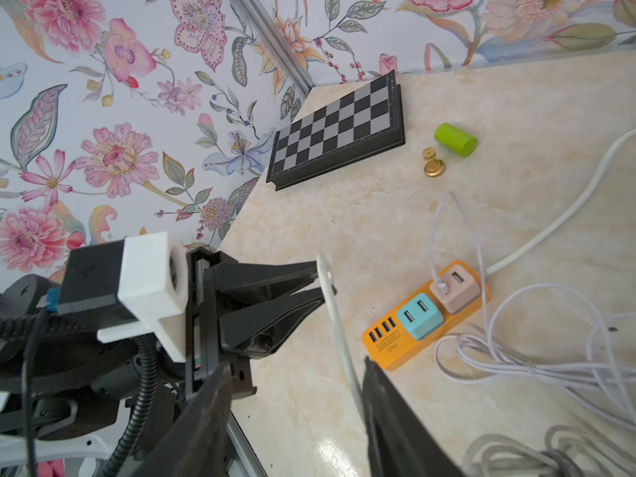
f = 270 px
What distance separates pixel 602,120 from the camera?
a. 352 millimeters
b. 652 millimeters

a

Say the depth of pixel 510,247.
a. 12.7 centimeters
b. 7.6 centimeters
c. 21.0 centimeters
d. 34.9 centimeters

d

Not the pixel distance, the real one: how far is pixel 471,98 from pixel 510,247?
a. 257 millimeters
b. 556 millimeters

a

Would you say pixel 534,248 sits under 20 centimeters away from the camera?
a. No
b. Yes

a

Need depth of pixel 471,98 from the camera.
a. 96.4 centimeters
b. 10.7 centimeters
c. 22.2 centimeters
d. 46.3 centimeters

d

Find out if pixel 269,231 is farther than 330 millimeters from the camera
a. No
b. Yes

b

